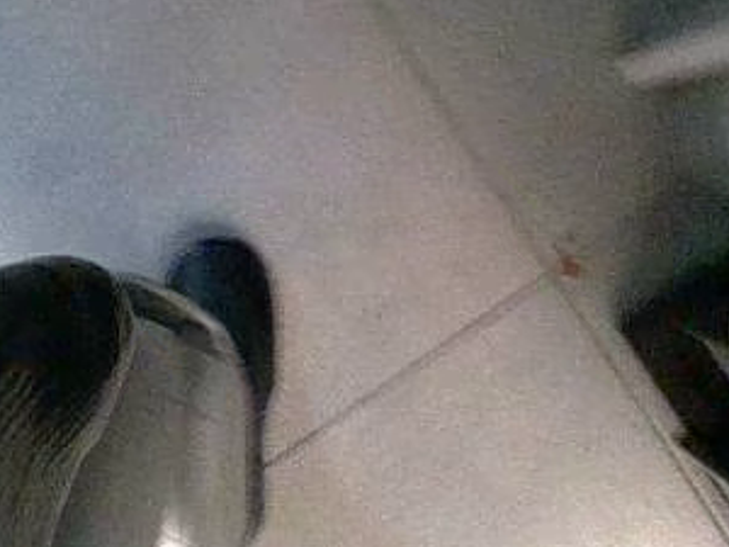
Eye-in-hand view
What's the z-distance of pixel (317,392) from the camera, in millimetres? About 648 mm
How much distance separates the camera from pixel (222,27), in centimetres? About 61.9 cm
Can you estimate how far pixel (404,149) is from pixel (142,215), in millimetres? About 174 mm
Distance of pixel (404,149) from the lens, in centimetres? About 63.3 cm
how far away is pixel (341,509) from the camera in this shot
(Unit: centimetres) About 65.6 cm
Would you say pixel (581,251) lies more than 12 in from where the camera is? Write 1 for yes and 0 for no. 1
